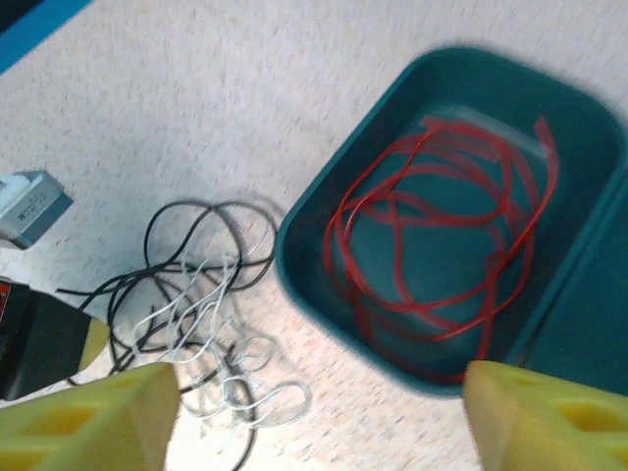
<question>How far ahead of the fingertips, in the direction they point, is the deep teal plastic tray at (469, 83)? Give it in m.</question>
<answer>The deep teal plastic tray at (469, 83) lies ahead of the gripper tips, along the gripper axis, by 0.27 m.</answer>
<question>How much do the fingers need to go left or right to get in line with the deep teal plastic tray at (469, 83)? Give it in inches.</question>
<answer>I need to move sideways to line up with the deep teal plastic tray at (469, 83), and the move is 5 in right.</answer>
